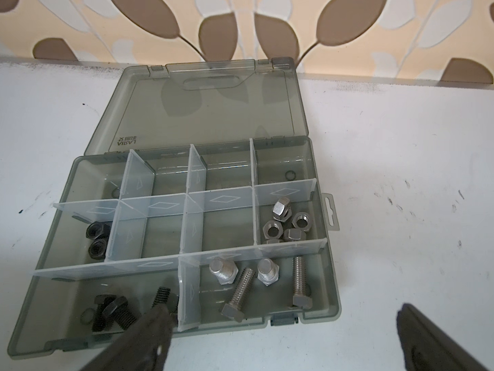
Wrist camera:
I need to line up with the lid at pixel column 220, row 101. How far sideways?
0.106m left
Should the arm shift up or down, in the image from its camera, to be aimed at the lid?
Up
In gripper-forward terms, how far away is the lid from the tips?
0.351m
